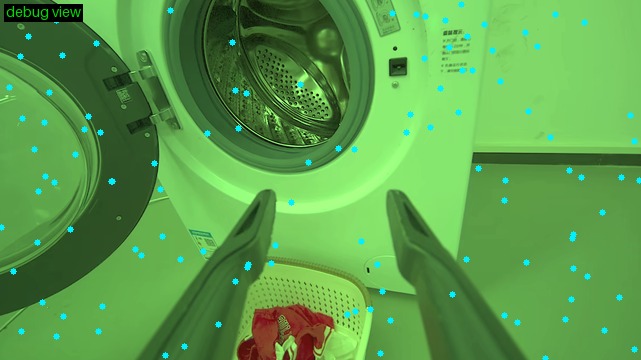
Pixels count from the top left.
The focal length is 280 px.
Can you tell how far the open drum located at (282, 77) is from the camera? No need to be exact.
811 mm
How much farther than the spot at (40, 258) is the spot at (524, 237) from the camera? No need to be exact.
278 mm
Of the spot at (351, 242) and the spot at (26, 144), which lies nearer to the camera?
The spot at (26, 144)
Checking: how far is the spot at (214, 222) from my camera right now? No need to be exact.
648 mm
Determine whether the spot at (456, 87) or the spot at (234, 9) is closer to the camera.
The spot at (456, 87)
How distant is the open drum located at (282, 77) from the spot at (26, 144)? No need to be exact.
580 mm
